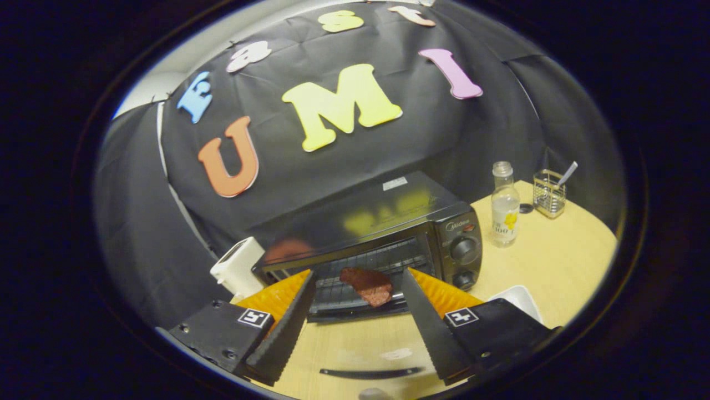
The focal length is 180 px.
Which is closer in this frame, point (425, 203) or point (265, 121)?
point (425, 203)

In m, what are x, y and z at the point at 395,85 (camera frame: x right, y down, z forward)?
(0.136, -0.455, 0.462)

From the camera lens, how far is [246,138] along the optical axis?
1.741 ft

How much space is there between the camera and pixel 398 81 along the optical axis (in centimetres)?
45.4

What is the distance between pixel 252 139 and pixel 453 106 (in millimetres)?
732

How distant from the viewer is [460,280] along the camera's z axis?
211 mm

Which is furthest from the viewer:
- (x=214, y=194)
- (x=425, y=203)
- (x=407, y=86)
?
(x=214, y=194)

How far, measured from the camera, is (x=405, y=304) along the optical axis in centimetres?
26.2

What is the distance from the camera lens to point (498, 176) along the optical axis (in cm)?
24.8

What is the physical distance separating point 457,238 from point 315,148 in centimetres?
51.2

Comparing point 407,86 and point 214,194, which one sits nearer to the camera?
point 407,86

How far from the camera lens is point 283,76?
18.03 inches

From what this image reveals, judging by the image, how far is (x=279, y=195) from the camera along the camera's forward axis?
1.979 feet

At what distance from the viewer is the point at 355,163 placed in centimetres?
56.1

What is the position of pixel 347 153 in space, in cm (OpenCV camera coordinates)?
(-2.6, -18.9, 55.1)

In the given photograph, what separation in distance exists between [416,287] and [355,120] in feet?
1.836

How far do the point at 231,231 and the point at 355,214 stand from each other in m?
0.717

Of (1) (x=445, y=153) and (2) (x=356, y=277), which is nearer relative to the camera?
(2) (x=356, y=277)

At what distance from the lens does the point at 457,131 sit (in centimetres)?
48.7

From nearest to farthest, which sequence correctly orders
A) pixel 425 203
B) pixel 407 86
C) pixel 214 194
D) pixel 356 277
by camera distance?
1. pixel 425 203
2. pixel 356 277
3. pixel 407 86
4. pixel 214 194

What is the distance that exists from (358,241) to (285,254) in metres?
0.120

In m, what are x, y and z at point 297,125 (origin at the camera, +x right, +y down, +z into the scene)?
(-0.195, -0.302, 0.523)

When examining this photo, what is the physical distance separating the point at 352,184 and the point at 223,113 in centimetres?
64.9
